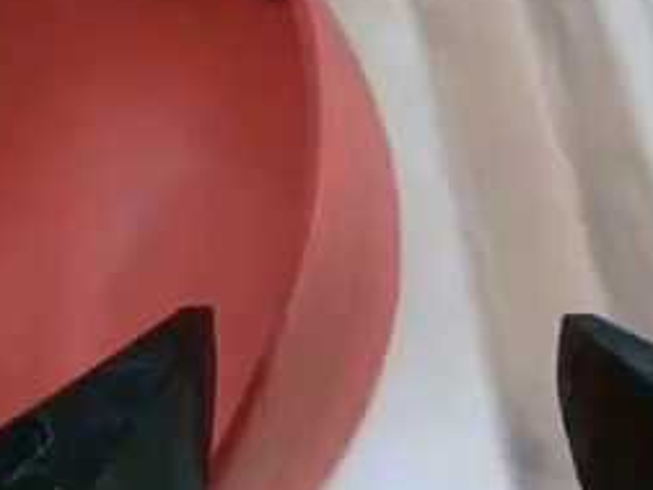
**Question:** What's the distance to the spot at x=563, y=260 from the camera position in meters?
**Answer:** It's 0.265m away.

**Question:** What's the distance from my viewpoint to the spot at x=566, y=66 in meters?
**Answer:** That's 0.290m.

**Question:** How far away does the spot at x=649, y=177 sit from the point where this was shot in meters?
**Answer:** Close to 0.281m.

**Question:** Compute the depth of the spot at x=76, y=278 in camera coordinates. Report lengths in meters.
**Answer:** About 0.163m from the camera.

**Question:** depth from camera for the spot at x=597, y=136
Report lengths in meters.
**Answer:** 0.283m, roughly.

